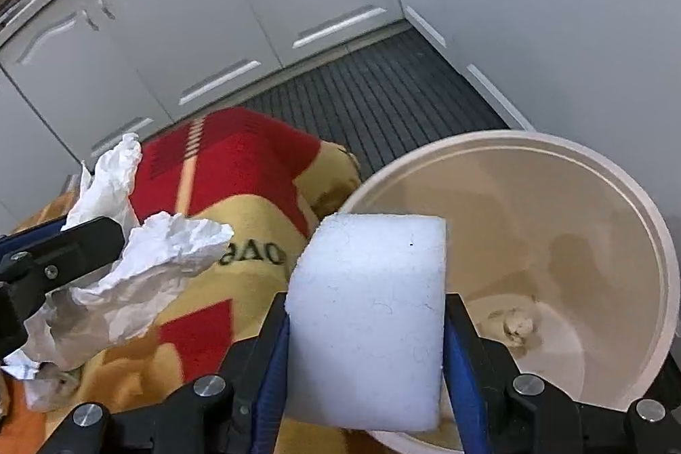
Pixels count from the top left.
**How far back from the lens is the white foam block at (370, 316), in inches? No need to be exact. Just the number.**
4

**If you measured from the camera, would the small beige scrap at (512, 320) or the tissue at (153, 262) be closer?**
tissue

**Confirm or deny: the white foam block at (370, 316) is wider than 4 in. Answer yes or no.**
no

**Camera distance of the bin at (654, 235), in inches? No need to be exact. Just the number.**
9

